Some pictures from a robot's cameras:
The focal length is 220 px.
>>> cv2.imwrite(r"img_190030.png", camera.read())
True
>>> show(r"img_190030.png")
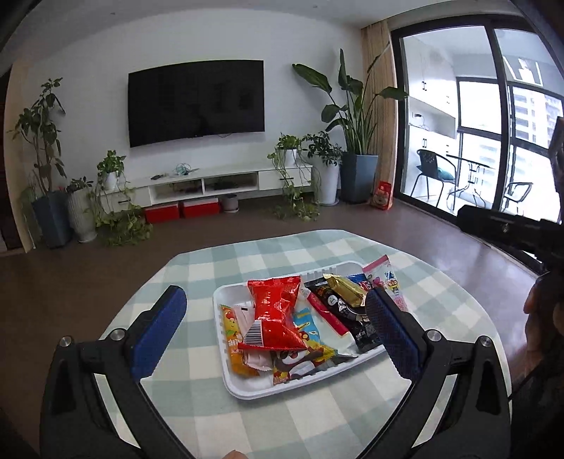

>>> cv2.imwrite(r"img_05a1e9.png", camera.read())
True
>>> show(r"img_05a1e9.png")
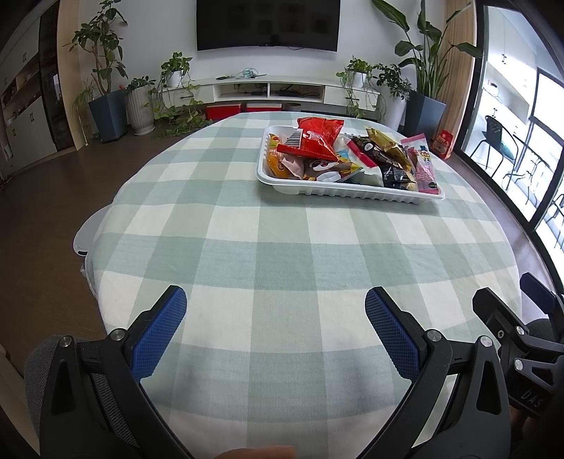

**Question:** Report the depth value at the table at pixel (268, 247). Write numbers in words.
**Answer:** twenty-two centimetres

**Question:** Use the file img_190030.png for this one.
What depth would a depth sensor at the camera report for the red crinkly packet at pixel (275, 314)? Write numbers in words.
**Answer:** twenty-five centimetres

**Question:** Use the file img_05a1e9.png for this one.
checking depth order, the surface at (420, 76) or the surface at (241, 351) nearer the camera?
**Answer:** the surface at (241, 351)

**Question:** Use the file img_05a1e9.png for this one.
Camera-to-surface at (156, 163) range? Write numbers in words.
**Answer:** thirty-five centimetres

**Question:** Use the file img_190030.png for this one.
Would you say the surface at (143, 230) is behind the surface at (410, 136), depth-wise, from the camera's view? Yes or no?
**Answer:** no

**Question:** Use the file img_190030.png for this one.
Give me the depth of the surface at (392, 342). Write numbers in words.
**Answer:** eight centimetres

